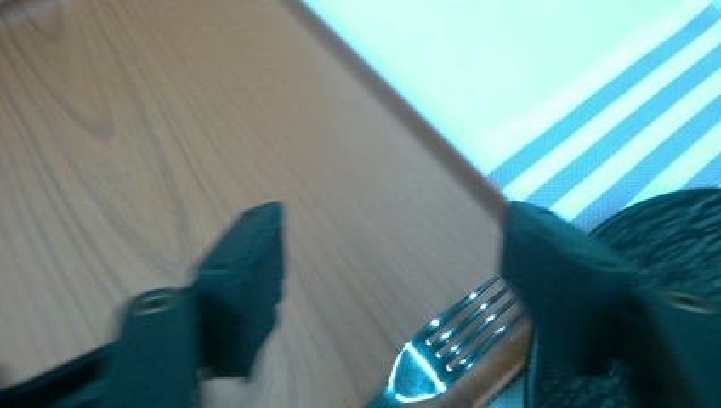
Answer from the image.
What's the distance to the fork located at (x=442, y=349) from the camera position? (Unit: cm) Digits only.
16.4

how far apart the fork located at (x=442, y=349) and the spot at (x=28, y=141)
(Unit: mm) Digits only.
260

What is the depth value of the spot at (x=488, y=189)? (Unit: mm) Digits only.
186

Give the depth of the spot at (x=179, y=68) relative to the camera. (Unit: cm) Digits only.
23.8

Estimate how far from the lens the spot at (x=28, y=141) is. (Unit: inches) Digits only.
8.6

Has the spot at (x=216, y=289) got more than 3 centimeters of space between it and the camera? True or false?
true

